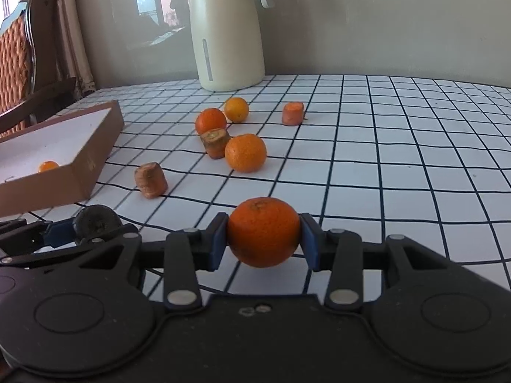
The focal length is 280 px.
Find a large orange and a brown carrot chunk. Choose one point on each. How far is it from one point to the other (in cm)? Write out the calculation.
Large orange: at (263, 227), depth ≈ 12.0 cm
Brown carrot chunk: at (214, 140), depth ≈ 29.0 cm
Difference in the image plane ≈ 7.1 cm
Depth difference = 29.0 - 12.0 = 17.0 cm
Distance = √(difference in the image plane² + depth difference²) = √(7.1² + 17.0²) = 18.4 cm
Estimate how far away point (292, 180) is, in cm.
25.0
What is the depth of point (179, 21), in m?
0.601
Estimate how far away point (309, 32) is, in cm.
53.5
